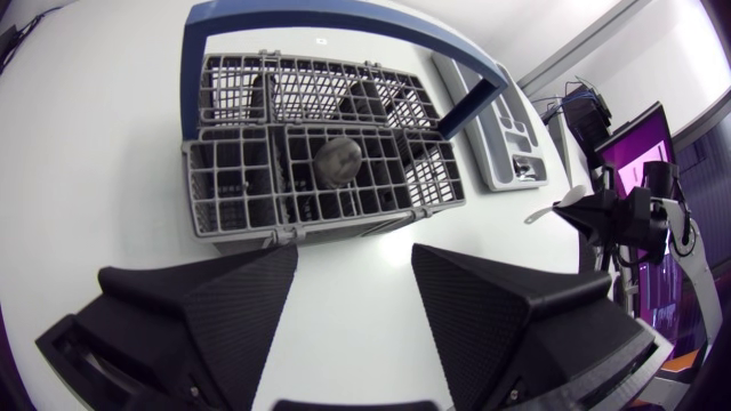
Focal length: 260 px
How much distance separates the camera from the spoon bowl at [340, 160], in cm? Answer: Approximately 15.5 cm.
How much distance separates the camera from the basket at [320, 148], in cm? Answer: Approximately 16.4 cm.
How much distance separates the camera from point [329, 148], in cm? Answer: Approximately 15.8 cm.
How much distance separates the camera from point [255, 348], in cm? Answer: Approximately 7.6 cm.
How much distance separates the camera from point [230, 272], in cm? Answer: Approximately 6.4 cm.
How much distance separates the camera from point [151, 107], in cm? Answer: Approximately 24.0 cm.
